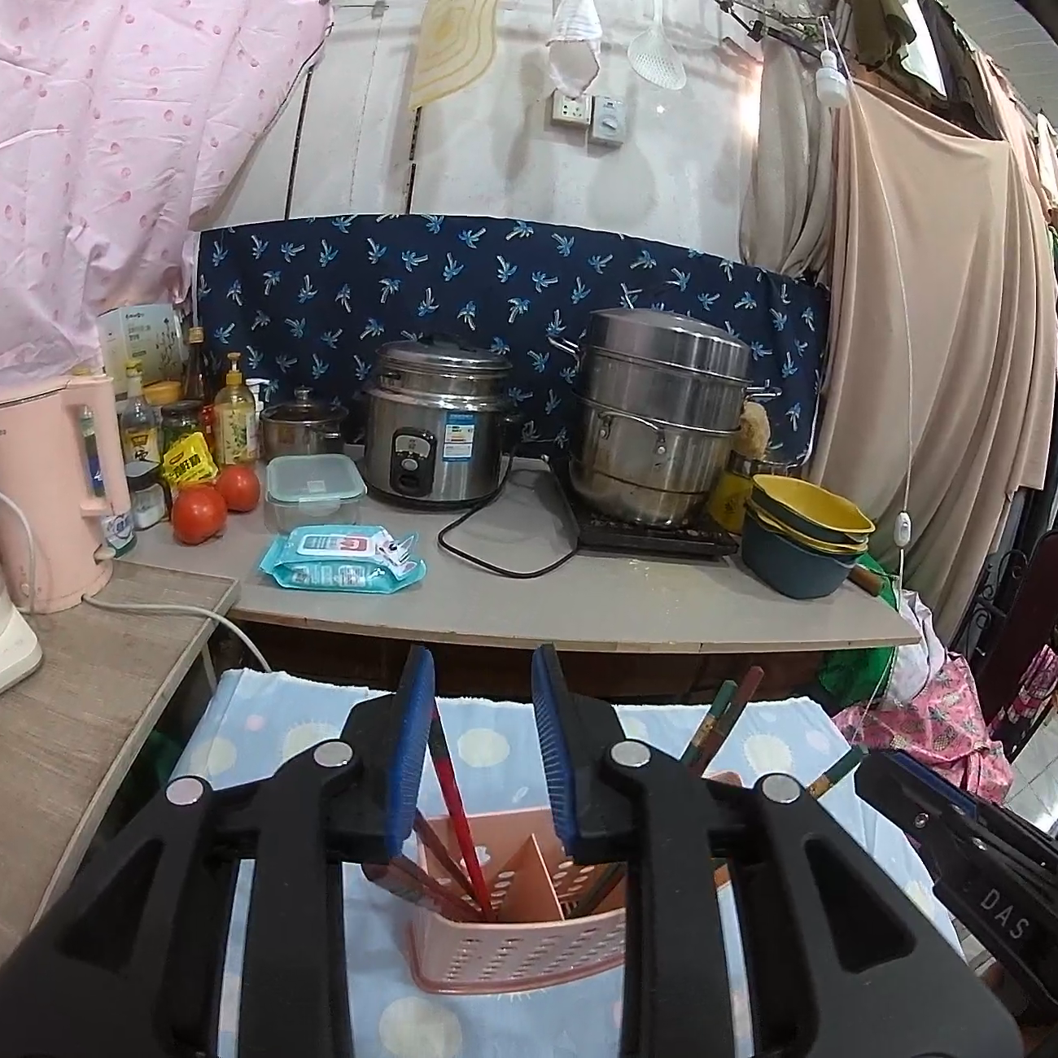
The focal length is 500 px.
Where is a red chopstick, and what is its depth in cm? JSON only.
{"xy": [456, 801], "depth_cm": 19.9}
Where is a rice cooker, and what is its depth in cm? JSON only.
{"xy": [438, 421], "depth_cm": 75.6}
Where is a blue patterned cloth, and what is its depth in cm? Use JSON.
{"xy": [284, 724], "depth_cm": 40.4}
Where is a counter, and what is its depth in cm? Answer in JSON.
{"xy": [643, 594], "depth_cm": 66.6}
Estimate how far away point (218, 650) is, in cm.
53.8
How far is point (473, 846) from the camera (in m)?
0.207
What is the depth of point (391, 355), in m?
0.755
